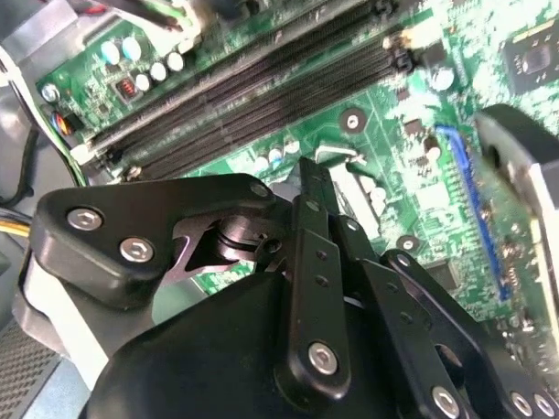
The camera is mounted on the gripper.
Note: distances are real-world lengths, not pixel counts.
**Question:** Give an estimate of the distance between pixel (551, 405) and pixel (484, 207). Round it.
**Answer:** Around 3 inches

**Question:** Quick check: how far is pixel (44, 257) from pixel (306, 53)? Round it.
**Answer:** Around 4 inches

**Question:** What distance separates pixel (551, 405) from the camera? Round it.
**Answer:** Around 3 inches

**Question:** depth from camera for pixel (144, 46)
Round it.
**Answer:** Around 6 inches

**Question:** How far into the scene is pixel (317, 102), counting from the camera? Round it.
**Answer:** Around 6 inches

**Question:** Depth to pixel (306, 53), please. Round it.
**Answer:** Around 5 inches

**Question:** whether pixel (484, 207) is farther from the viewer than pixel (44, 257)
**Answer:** Yes

